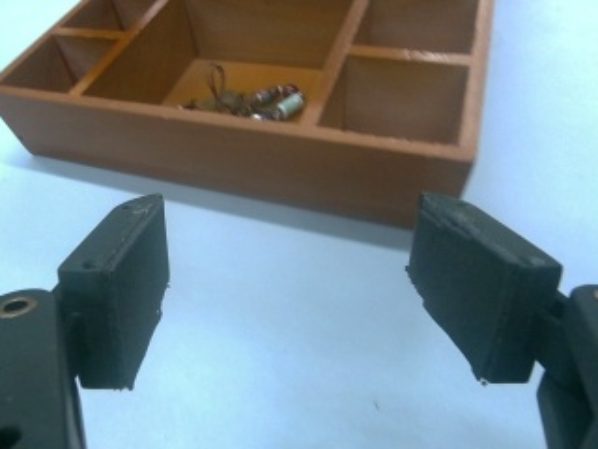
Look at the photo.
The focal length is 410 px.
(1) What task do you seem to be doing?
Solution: I seem to be reaching toward a divided wooden tray with my gripper open, perhaps to pick something up.
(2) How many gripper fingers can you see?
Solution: Two
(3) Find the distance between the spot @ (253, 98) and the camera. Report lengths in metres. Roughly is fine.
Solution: 0.24 meters
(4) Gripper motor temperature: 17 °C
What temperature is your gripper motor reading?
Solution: 17 °C
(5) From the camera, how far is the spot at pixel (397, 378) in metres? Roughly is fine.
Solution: 0.16 meters
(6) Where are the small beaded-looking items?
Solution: They are inside a compartment of the brown wooden organizer.
